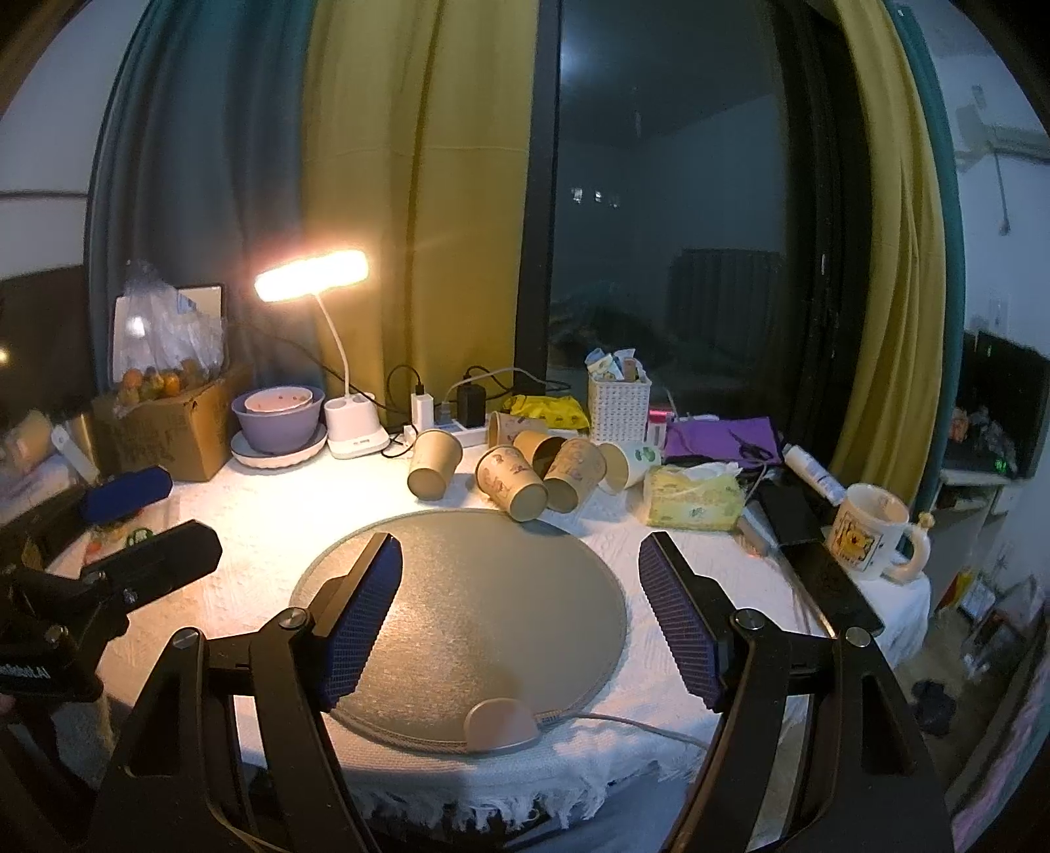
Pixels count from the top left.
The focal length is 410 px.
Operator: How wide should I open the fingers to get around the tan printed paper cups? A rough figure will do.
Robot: Approx. 0.06 m.
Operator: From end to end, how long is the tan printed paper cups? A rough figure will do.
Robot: Approx. 0.10 m.
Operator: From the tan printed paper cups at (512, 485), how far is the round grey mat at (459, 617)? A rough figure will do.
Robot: Approx. 0.17 m.
